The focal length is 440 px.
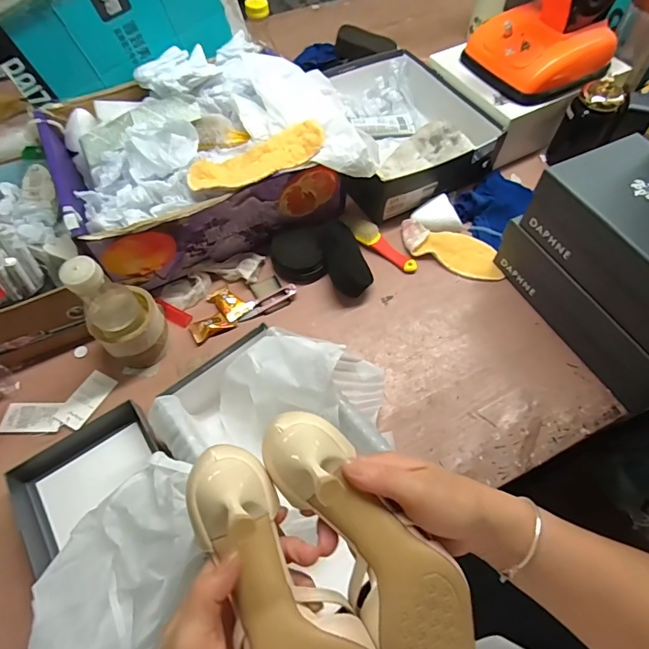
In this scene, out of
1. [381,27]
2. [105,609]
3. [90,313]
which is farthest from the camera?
[381,27]

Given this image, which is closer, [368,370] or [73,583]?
[73,583]

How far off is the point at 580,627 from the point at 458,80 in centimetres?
80.8

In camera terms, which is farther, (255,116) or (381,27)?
(381,27)

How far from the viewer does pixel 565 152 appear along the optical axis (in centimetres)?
81.4

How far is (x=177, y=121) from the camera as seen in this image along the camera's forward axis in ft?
2.06

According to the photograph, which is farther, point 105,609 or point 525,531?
point 105,609

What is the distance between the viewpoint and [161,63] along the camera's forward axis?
0.69 metres

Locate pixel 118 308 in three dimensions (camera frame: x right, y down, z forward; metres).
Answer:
(-0.259, -0.021, 0.552)

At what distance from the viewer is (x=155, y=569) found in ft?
1.36

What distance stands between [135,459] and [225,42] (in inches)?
26.52

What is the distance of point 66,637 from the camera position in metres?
0.38

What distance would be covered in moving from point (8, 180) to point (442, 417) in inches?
30.27

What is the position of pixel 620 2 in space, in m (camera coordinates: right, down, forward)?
(0.570, -0.621, 0.846)

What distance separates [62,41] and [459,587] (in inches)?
32.81

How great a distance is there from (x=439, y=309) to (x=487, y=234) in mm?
170

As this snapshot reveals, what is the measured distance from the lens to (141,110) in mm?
652

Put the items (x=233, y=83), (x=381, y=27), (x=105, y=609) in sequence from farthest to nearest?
(x=381, y=27), (x=233, y=83), (x=105, y=609)

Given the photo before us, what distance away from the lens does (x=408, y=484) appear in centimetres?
30.2

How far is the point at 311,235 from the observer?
0.68 metres

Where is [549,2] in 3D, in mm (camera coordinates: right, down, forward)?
(360, -515, 702)

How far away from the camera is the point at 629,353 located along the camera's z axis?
0.54 m

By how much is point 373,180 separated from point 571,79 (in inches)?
15.80
